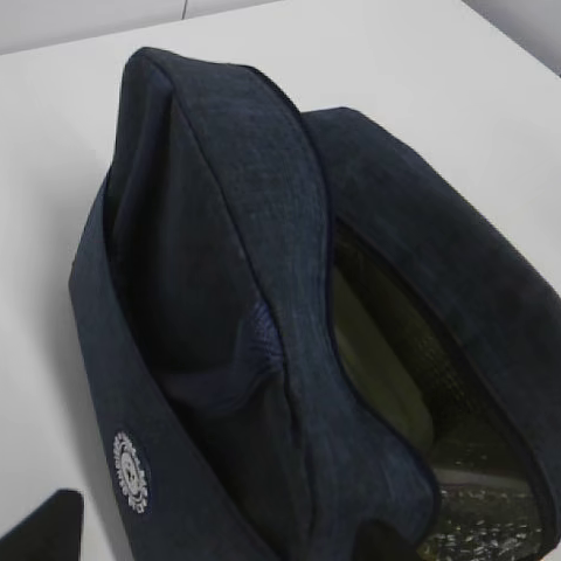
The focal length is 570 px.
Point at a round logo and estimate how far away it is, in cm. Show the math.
Position in the image: (126, 449)
Endpoints: (117, 434), (143, 512)
Span in the image = √((143 - 117)² + (512 - 434)²) = 82 px
True span ≈ 3.8 cm
Distance = focal length · true span / span in the image = 570 · 3.8 / 82 = 26.4 cm
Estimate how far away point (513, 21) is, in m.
0.67
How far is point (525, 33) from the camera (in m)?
0.66
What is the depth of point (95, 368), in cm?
30.6
